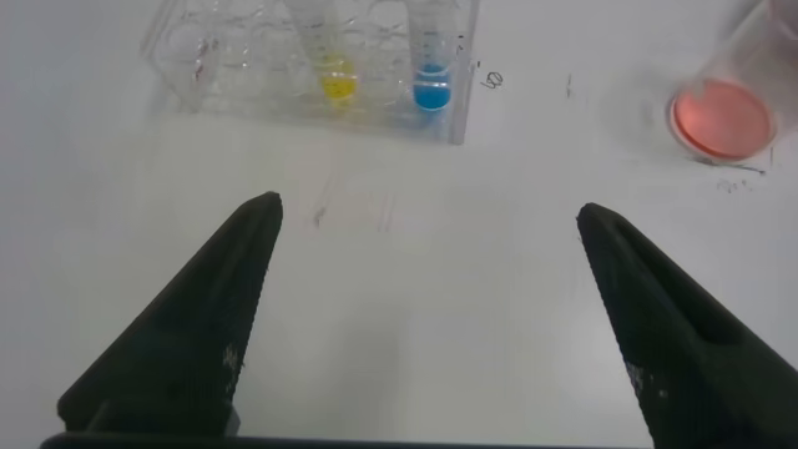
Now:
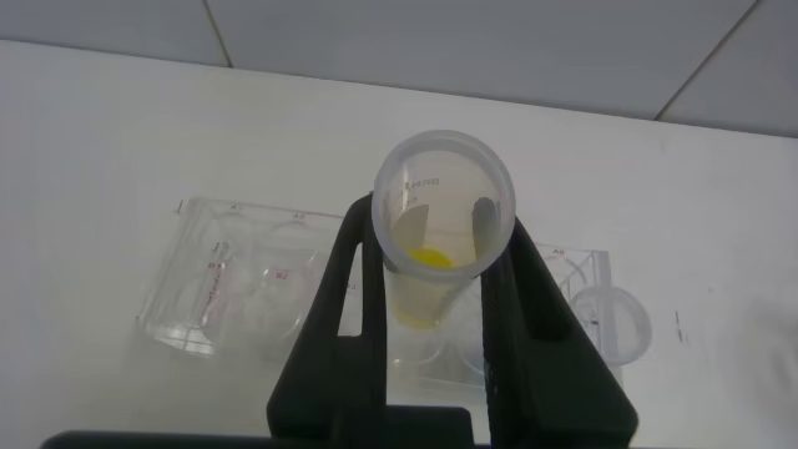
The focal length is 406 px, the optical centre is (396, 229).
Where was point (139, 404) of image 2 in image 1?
[152, 146]
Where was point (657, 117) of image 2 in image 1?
out of view
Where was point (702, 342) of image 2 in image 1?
[586, 101]
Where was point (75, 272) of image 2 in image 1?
[105, 68]
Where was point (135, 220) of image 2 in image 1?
[145, 33]
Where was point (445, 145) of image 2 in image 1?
out of view
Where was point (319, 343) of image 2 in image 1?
on the gripper
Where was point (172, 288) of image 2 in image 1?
[173, 76]
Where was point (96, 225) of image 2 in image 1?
[118, 37]
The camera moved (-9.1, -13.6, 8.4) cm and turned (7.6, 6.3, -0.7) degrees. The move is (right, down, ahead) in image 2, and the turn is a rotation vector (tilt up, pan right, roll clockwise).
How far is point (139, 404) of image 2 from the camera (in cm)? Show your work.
Match in image 1: (152, 146)
Lens distortion: small
Corrected for the turn = (152, 146) rotated by (-7.6, -6.3, 0.7) degrees = (93, 193)
Disparity in y = 193 − 404 = -211 px
Pixels from centre = 193 − 229 = -36 px
Depth = (focal length × move down − pixels from centre × move ahead) / disparity = (406 × (-13.6) − (-36) × 8.4) / (-211) = (-5521.6 − (-302.4)) / (-211) = -5219.2 / (-211) = 24.7 cm
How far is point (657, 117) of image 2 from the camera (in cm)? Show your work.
Match in image 1: out of view, so can't triangulate
Depth by eye ≈ 36.5 cm
